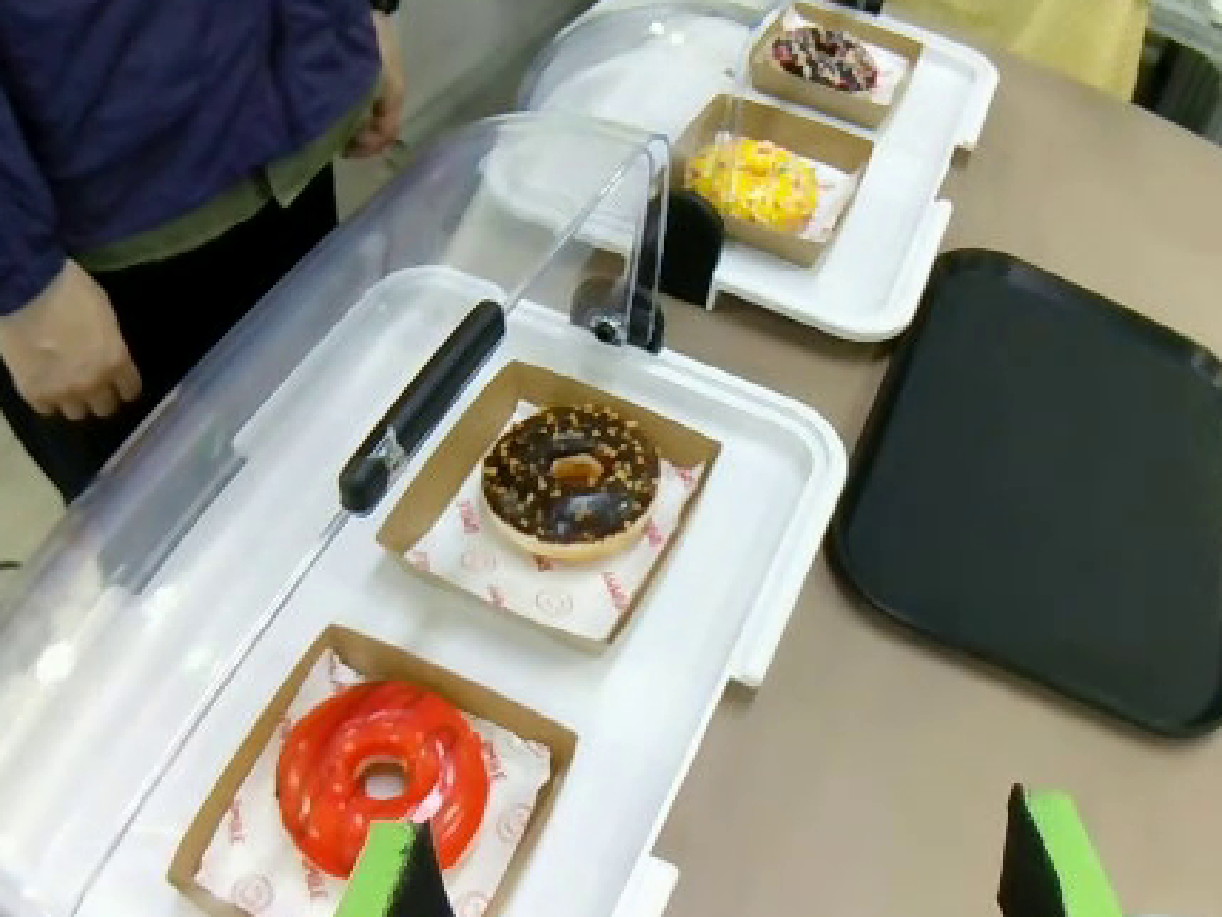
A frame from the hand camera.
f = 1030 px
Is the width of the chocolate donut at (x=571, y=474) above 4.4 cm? Yes.
